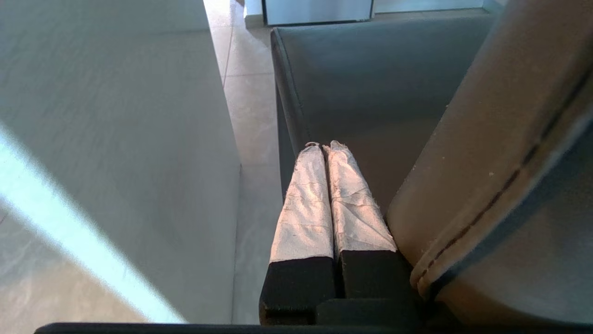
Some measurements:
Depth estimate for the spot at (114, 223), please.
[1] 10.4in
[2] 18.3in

1

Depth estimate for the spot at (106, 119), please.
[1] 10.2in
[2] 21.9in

1

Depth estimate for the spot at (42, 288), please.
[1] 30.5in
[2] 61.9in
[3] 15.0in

1

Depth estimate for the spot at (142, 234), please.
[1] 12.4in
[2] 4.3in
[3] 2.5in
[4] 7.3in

1

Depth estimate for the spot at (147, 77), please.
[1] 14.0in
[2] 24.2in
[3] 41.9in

1

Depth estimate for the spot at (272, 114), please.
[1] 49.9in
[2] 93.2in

1

